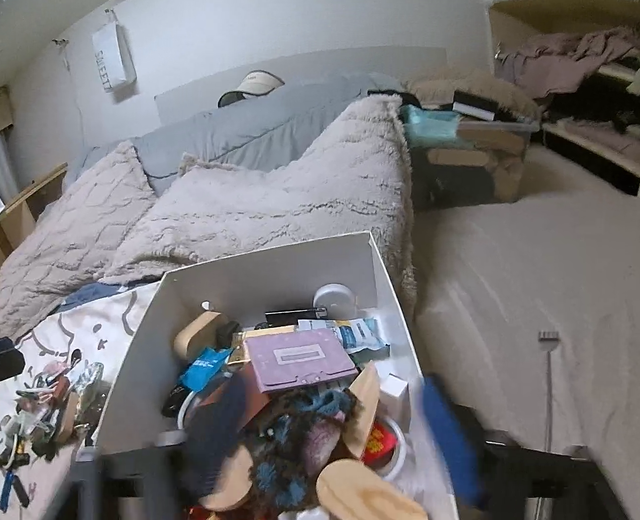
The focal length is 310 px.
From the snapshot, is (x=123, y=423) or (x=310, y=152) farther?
(x=310, y=152)

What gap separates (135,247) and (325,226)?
0.446m

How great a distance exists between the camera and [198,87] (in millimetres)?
998

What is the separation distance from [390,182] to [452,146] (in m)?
0.236

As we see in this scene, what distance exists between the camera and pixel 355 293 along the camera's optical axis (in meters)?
0.386

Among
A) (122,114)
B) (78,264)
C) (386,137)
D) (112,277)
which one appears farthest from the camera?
(122,114)

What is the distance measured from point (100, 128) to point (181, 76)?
435 millimetres

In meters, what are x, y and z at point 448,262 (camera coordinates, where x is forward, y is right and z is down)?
(0.469, 0.208, 0.001)

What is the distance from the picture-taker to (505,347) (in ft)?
1.026

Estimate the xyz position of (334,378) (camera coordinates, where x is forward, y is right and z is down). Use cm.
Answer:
(26.3, 1.2, 10.7)

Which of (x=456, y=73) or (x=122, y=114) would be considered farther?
(x=122, y=114)

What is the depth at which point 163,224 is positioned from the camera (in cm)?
59.0

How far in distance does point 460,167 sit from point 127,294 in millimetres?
698

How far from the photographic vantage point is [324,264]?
0.363 m

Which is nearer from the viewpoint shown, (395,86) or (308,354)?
(308,354)

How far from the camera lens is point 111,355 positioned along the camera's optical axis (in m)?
0.409

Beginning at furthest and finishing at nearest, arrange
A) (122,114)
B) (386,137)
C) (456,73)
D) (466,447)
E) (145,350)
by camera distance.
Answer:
(122,114) → (456,73) → (386,137) → (145,350) → (466,447)

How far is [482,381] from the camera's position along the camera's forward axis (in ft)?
0.937

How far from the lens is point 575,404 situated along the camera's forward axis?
0.720 ft

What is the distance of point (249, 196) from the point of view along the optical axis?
1.854ft

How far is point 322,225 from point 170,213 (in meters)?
0.400

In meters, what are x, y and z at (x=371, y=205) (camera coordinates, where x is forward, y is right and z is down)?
(0.394, 0.066, -0.072)

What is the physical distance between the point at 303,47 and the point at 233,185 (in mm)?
707
